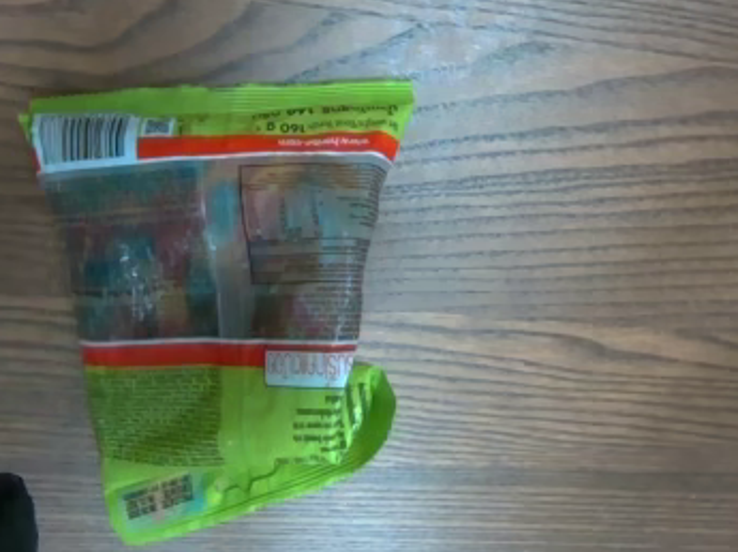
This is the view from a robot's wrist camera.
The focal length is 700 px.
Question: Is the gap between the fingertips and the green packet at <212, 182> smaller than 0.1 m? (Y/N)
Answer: N

